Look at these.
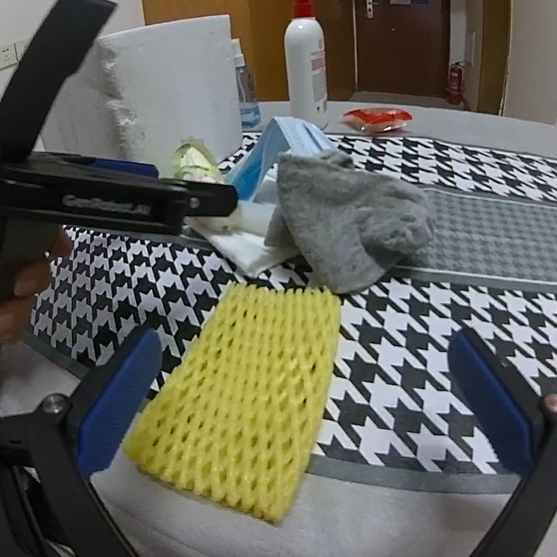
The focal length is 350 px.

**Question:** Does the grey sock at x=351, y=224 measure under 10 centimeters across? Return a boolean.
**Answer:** True

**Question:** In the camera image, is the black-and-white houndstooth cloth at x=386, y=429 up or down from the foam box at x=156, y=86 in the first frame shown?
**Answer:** Down

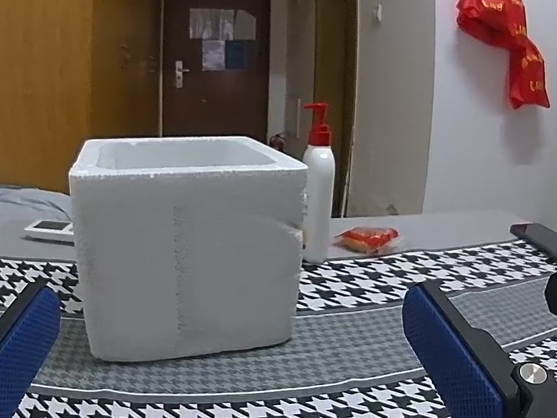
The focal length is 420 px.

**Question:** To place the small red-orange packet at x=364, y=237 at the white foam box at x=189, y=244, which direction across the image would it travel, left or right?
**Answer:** Left

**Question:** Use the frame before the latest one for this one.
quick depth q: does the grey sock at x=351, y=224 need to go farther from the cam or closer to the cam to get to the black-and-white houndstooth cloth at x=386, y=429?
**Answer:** Closer

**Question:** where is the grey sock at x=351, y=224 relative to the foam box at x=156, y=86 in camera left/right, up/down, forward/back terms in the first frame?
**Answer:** Right by 15.2 centimeters, then down by 11.8 centimeters, then back by 5.5 centimeters

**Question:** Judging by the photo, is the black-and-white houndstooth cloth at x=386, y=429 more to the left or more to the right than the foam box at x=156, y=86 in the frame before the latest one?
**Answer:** Right

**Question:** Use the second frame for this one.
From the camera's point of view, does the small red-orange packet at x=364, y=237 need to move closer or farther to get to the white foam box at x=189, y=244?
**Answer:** Closer

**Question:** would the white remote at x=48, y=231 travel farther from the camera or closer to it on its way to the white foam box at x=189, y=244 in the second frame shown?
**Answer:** Closer

